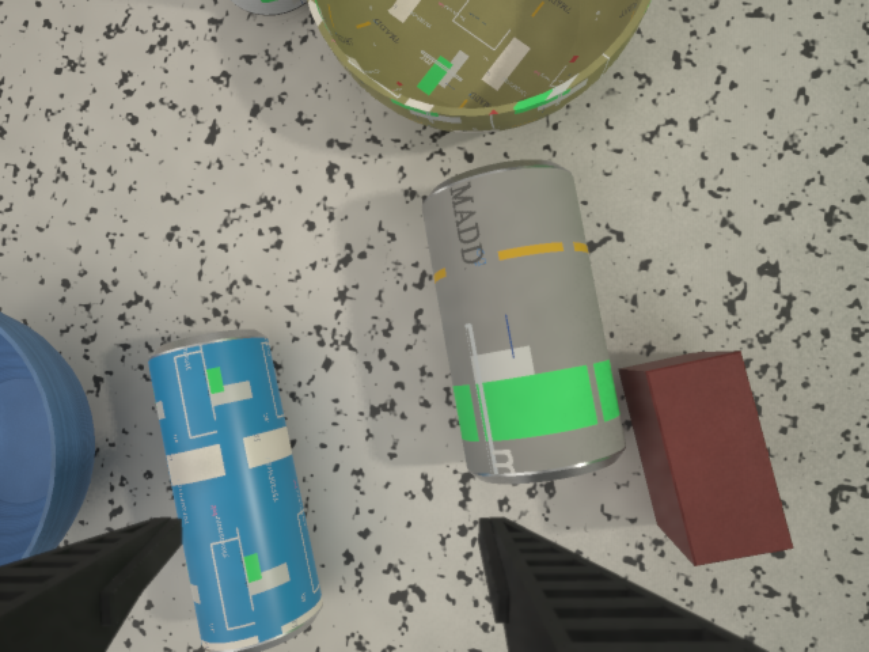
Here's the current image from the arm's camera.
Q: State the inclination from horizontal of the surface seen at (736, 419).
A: 0 degrees.
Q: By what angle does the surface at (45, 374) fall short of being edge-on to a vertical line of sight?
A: 2 degrees.
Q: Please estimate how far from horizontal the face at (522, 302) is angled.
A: 2 degrees.
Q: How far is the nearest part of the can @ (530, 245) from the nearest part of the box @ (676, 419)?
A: 9 mm.
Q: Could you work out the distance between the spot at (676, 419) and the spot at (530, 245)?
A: 85 mm.
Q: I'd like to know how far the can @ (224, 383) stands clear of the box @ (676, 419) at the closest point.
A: 155 mm.
